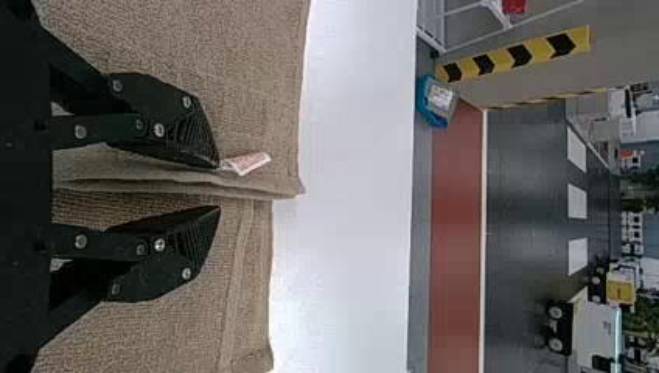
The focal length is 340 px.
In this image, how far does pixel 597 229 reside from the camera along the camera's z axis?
8.064m

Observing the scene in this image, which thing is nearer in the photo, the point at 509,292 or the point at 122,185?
the point at 122,185

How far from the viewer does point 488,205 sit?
9.411 feet

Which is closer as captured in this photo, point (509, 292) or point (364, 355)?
point (364, 355)

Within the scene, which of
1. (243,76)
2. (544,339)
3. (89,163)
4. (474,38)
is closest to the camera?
(89,163)

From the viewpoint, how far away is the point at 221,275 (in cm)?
22.9

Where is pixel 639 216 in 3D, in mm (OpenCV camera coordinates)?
(10352, 1076, 11356)

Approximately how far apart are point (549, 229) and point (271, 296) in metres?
5.224

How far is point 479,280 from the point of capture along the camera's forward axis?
267.7cm

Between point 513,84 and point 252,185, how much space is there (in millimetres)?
2330

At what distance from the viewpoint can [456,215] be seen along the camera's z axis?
2372mm

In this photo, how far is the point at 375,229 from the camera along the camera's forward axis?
1.156 ft

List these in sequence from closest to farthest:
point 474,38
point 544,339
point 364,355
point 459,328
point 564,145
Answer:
point 364,355, point 474,38, point 459,328, point 544,339, point 564,145

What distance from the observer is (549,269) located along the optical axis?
14.721 ft

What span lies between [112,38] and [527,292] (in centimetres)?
438.2

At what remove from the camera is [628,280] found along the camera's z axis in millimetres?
6482

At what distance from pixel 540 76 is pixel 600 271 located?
7425mm

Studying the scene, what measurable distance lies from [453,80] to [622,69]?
2.907 feet

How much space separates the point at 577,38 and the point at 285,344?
200.0cm

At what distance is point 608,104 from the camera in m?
5.356

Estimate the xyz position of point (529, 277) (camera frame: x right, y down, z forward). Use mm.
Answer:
(2185, 1037, 3761)

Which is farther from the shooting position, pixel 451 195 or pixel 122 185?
pixel 451 195

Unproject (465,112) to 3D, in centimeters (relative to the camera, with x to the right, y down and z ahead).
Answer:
(98.3, -54.5, 252.7)
